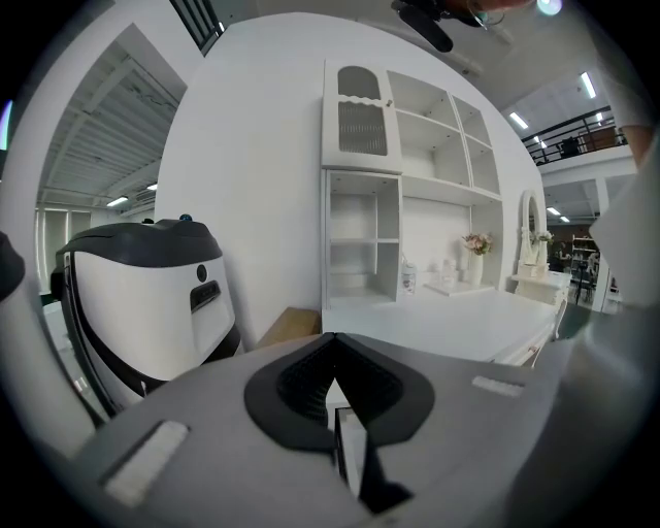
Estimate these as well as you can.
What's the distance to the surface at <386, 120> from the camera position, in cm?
46.1
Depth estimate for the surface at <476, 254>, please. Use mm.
680
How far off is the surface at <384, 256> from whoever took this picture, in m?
0.665
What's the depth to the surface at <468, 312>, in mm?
438
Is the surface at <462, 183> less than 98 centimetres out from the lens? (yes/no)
Yes
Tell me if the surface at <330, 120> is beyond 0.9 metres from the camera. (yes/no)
No
